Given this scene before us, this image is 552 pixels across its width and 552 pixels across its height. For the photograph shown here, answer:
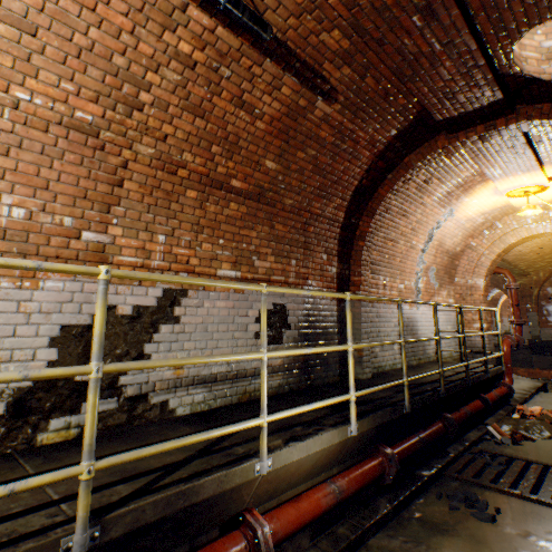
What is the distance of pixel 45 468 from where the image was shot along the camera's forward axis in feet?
7.77

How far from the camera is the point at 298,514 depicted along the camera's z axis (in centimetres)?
295

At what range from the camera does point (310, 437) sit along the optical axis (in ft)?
10.3

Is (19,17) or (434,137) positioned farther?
(434,137)

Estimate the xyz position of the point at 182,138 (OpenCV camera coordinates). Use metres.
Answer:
(-0.99, -1.44, 3.57)

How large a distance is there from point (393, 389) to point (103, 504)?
427 centimetres

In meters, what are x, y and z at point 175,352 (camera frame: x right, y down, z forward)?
(-1.07, 0.79, 3.76)

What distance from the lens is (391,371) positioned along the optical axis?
282 inches

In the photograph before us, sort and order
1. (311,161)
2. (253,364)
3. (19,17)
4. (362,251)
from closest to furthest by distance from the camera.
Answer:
(19,17) → (253,364) → (311,161) → (362,251)

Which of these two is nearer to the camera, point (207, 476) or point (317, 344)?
point (207, 476)

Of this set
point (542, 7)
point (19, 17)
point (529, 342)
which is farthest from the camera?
point (529, 342)

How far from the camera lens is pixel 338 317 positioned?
616 centimetres

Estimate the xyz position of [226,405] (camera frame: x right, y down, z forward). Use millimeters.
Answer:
(-581, 1471, 4217)

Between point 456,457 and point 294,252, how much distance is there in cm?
366

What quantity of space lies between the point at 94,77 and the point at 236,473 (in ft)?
10.7

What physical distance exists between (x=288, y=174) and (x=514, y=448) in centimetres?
553

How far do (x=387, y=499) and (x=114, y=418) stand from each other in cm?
291

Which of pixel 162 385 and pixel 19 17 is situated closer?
pixel 19 17

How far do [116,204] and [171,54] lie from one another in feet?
4.83

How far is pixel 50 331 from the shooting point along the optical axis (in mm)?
2868

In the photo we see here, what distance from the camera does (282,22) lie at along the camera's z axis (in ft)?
10.6

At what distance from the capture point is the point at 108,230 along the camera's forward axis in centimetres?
325

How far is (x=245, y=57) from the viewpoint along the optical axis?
3386 millimetres
